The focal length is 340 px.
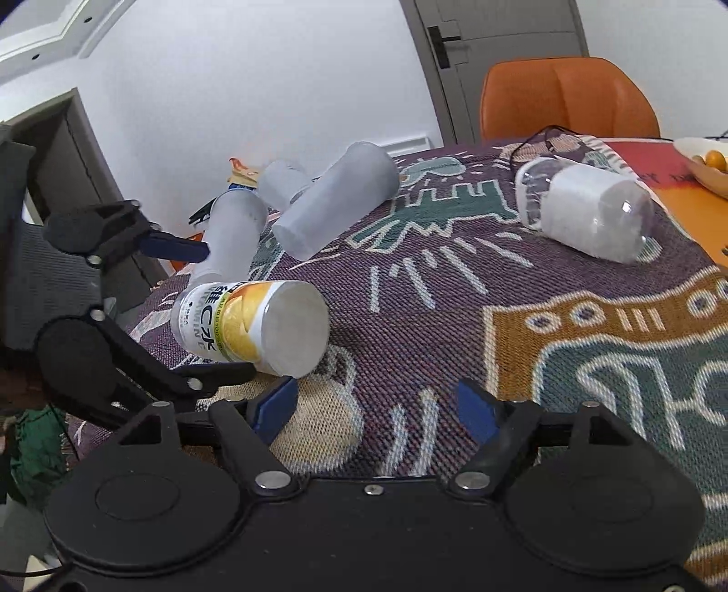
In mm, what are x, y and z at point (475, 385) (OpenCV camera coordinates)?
(37, 30, 117)

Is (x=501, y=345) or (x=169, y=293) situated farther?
(x=169, y=293)

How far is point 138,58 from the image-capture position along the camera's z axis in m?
1.45

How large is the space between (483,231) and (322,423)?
21.4 centimetres

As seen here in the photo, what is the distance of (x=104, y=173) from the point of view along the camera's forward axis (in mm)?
1919

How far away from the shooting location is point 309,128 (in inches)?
67.53

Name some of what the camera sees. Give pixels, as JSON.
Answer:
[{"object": "white band", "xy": [586, 210]}]

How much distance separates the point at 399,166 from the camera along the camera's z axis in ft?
1.78

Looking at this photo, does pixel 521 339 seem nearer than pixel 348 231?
Yes

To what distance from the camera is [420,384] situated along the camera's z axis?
18.0 centimetres

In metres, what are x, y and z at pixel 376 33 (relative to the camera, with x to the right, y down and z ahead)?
(0.017, -1.346, 1.305)

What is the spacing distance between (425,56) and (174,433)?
5.872ft

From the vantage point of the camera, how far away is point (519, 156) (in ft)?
1.36

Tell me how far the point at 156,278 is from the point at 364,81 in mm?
2286

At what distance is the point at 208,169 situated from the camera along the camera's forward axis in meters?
1.98

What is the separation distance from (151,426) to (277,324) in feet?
0.38

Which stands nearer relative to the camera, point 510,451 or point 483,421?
point 510,451

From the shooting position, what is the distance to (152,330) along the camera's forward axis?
34.8 cm
